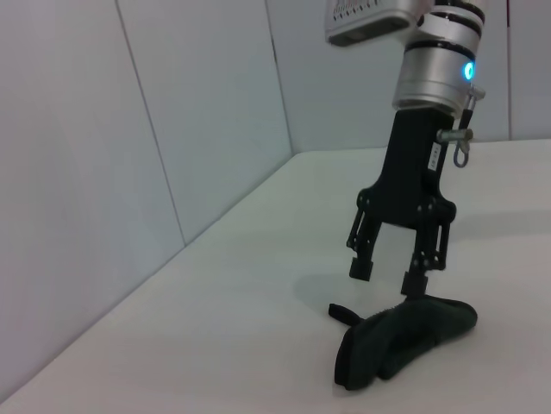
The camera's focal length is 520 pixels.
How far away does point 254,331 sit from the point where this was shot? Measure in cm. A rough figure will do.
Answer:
~52 cm.
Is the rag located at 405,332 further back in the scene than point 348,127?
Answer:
No.
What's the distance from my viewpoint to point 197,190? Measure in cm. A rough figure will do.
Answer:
~76 cm.
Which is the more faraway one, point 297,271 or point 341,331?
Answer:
Point 297,271.
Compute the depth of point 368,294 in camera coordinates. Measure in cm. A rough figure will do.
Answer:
~55 cm.
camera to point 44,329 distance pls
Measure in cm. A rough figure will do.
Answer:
~54 cm.
